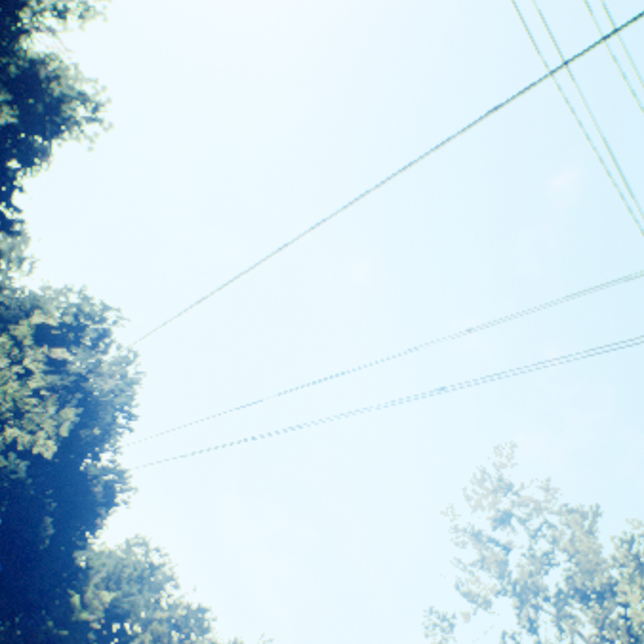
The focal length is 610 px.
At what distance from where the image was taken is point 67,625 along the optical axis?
245 ft

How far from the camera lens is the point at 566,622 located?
1488 centimetres

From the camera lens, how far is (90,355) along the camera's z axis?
75.0m

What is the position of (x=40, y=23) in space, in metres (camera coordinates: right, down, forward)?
(-23.47, -24.35, 57.63)

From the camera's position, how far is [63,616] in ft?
249

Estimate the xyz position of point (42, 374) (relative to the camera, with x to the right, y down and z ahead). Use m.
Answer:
(-27.31, 5.91, 62.09)

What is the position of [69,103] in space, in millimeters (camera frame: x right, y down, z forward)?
(-23588, -19737, 63170)

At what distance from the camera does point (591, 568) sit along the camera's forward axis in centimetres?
1606

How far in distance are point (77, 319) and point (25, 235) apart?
46.2ft

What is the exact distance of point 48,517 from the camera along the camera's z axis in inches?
2058

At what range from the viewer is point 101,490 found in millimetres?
64764

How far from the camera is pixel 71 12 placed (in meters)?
60.3

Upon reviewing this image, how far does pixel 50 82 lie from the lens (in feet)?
204
